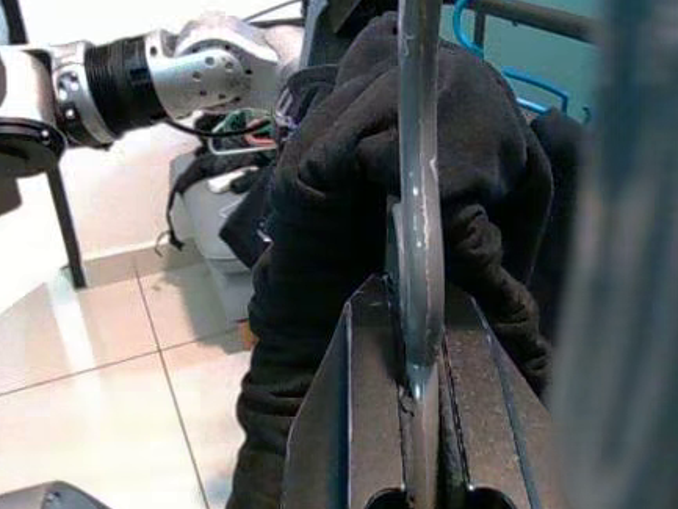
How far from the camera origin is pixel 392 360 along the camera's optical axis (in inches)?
3.07

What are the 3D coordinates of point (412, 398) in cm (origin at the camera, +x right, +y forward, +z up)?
(0.8, 7.4, -1.6)

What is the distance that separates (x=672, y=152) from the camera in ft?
0.265

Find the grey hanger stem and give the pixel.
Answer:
(418,152)

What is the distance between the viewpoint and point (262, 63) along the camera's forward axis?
406 mm

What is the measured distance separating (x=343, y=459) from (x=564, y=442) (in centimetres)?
2.6

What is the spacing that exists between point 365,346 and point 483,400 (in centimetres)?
1.6

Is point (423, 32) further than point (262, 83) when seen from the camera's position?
No

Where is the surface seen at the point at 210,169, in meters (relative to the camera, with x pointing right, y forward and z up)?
(-0.213, 1.048, 0.141)

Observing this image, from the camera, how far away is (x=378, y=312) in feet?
0.286

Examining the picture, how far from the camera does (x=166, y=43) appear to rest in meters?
0.408

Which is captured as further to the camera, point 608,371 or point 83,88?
point 83,88

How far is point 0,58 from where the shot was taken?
391 millimetres

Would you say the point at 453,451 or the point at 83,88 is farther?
the point at 83,88

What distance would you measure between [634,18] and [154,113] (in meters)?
0.374

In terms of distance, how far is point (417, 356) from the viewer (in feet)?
0.250

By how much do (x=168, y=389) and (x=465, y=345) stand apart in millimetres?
1149

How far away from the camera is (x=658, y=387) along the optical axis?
8.7 cm
